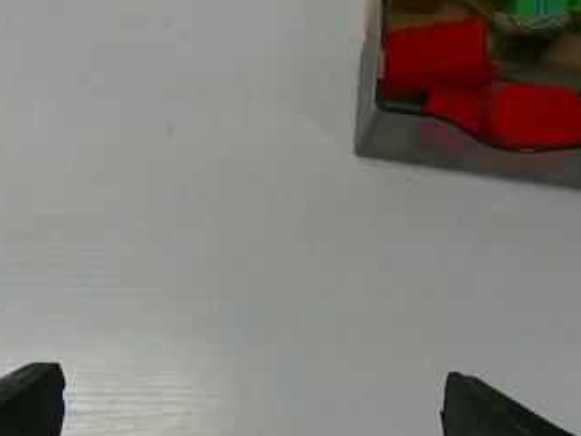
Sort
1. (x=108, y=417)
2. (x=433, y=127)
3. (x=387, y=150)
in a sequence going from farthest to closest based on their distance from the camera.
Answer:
(x=387, y=150), (x=433, y=127), (x=108, y=417)

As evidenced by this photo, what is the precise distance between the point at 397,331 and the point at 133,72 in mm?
213

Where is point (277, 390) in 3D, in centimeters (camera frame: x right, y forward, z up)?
(-0.7, 37.0, -9.3)

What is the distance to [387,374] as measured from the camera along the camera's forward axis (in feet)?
1.251

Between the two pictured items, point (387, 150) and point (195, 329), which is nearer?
point (195, 329)

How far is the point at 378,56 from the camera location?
38.1cm

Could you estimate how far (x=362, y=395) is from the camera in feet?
1.231

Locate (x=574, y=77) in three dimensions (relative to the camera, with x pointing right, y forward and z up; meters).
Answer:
(0.179, 0.457, 0.087)

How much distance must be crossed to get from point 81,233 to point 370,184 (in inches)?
6.57

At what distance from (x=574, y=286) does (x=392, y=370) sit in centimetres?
12.4

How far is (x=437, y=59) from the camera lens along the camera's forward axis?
1.341 feet

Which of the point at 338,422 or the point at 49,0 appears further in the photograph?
the point at 49,0

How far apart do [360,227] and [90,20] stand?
200 mm

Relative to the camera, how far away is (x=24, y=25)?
419mm

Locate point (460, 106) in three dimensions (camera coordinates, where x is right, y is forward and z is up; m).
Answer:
(0.098, 0.417, 0.063)

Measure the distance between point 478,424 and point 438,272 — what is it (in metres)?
0.291

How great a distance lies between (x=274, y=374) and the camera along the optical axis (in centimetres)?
37.2

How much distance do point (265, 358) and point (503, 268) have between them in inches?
5.91

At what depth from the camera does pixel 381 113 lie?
0.377 m

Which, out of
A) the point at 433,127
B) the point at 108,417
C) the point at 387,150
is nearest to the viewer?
the point at 108,417

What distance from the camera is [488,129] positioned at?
40.6cm

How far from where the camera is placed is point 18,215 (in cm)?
38.1

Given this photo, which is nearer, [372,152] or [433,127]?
[433,127]
